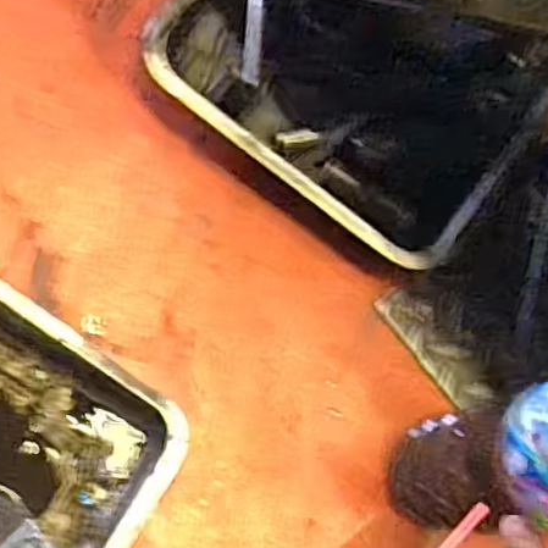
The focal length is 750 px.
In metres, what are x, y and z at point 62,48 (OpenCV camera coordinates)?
(-0.176, -0.184, 0.633)

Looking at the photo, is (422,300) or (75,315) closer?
(75,315)

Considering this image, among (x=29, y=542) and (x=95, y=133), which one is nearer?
(x=29, y=542)

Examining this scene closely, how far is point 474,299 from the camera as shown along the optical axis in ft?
2.073

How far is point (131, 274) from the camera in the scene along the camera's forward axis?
593mm

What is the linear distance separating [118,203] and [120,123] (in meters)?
0.065

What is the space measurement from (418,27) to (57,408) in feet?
1.458

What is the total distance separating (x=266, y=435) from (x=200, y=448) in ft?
0.179

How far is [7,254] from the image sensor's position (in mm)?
575

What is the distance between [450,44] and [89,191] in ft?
1.081

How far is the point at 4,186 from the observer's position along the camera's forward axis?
597mm

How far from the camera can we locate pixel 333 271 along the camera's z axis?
2.098 feet

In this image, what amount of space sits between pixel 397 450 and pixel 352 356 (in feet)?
0.273

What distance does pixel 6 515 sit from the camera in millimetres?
497

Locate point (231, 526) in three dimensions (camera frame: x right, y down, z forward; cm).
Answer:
(-3.2, 19.5, 55.6)

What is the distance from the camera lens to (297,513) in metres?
0.572

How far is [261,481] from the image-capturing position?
573 millimetres

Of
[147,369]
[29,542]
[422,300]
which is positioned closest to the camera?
[29,542]

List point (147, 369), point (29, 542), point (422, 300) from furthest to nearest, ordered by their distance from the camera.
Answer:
point (422, 300)
point (147, 369)
point (29, 542)

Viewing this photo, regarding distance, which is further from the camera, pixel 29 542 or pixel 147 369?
pixel 147 369

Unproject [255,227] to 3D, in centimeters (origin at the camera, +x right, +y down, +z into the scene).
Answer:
(-1.7, -3.6, 62.9)

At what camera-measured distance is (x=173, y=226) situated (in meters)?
0.612

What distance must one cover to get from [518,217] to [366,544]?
28.0 centimetres
